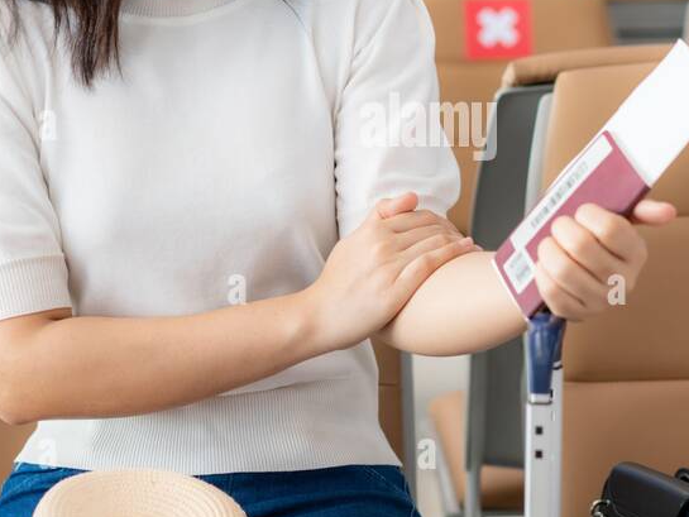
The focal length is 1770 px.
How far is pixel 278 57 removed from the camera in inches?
70.3

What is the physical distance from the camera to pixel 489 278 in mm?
1558

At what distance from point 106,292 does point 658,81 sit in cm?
75

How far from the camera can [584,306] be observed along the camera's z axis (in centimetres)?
132

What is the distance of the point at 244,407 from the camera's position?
1749 millimetres

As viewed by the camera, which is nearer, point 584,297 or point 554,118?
point 584,297

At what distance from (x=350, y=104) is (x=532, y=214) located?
0.51 metres

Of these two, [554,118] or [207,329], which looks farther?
[554,118]

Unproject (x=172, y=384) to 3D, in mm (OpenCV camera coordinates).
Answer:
(-158, 116, 1650)

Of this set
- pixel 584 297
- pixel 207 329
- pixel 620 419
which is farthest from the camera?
pixel 620 419

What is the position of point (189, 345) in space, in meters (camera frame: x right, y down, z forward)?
(-0.14, 0.08, 1.64)

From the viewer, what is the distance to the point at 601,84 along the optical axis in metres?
2.12

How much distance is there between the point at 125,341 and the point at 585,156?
56cm

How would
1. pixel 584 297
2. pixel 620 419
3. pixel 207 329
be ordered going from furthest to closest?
pixel 620 419, pixel 207 329, pixel 584 297

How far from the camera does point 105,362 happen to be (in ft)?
5.42

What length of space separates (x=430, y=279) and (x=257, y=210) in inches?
8.3

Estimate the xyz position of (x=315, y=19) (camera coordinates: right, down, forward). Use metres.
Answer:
(-0.03, -0.25, 1.82)

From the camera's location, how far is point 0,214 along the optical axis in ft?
5.54

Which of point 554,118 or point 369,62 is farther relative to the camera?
point 554,118

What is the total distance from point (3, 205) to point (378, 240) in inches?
14.2

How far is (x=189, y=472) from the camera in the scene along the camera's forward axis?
175 cm

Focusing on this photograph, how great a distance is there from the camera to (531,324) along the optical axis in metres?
1.30

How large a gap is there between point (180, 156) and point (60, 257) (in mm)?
151
